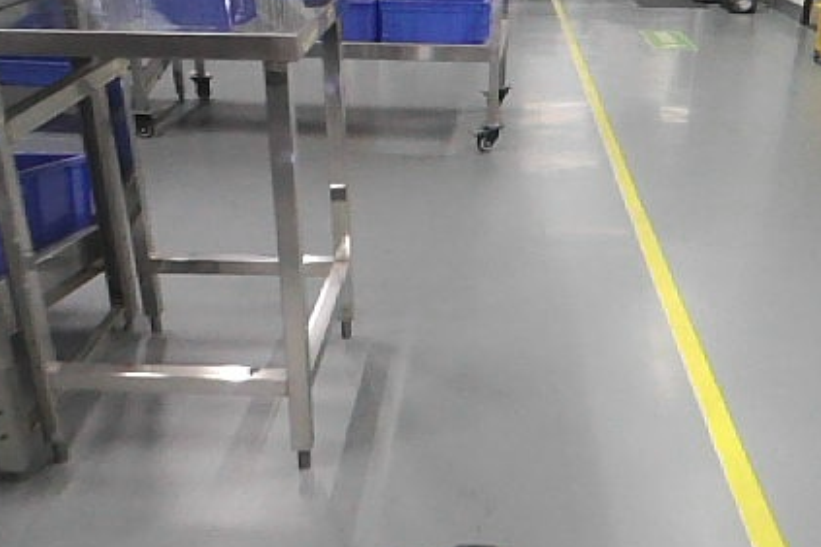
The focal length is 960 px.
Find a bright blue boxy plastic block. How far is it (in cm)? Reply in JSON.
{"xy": [453, 18], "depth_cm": 363.9}
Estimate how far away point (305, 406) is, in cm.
173.0
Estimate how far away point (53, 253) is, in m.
2.030
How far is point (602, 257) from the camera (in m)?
2.757
